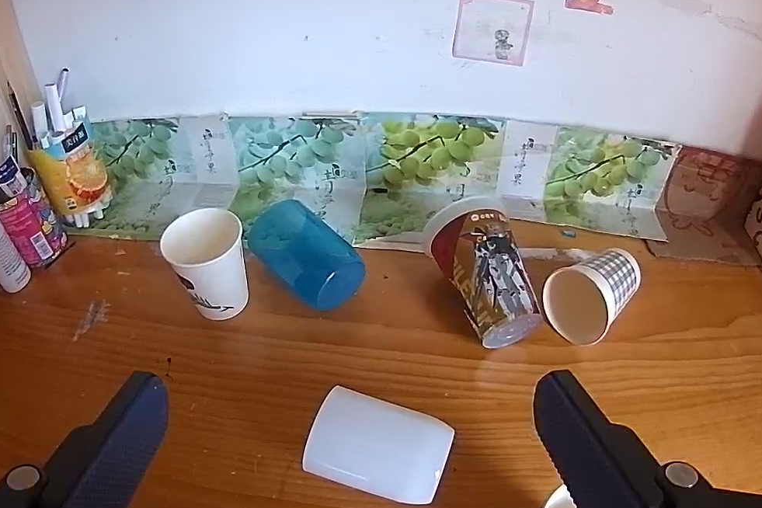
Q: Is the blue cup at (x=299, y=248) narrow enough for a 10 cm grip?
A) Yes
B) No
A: A) Yes
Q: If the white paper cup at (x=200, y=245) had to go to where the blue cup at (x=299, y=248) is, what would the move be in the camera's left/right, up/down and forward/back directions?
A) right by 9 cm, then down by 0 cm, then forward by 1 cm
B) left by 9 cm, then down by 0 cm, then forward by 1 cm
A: A) right by 9 cm, then down by 0 cm, then forward by 1 cm
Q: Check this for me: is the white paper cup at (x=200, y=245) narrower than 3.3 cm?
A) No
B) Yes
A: A) No
